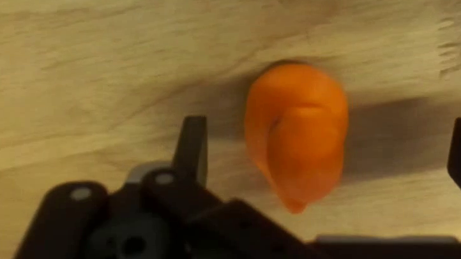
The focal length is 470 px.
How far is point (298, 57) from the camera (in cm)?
16.8
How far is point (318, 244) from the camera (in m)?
0.096
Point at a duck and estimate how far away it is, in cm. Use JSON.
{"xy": [299, 135], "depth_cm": 14.1}
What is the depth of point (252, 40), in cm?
16.6
